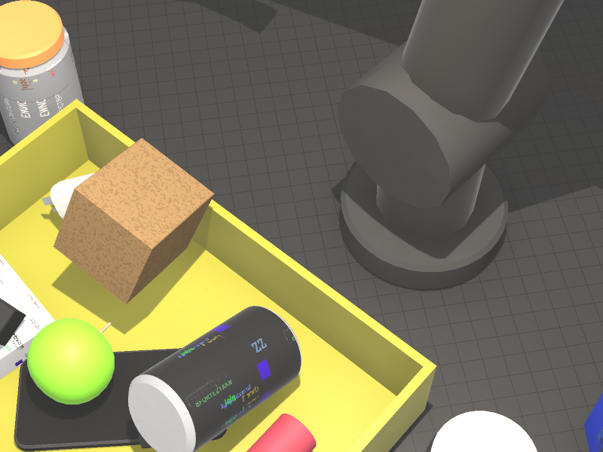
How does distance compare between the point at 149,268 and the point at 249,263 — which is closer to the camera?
the point at 149,268

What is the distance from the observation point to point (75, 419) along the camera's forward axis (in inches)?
31.36

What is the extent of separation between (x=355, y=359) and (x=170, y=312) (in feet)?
0.512

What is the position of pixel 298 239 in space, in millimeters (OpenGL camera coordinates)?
(-3, -11, -905)

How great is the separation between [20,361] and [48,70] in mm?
238

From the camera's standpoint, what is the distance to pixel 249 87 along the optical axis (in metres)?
1.001

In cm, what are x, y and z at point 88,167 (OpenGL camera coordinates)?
(-19.0, 5.2, -94.1)

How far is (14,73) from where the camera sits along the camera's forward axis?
85.8cm

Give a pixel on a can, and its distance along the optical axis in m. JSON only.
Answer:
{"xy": [214, 380], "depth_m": 0.730}

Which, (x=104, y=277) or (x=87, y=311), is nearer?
(x=104, y=277)

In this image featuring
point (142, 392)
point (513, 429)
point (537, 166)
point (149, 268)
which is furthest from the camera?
point (537, 166)

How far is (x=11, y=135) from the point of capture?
939 mm

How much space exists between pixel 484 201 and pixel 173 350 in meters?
0.287

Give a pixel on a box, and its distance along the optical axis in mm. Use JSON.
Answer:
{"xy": [132, 219], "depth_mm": 757}

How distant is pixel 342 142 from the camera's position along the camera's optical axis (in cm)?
96.6

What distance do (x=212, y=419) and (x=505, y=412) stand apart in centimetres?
23.9

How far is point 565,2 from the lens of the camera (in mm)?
1073

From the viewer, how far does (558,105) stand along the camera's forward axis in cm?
99.5

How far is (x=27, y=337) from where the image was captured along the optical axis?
81.4 centimetres
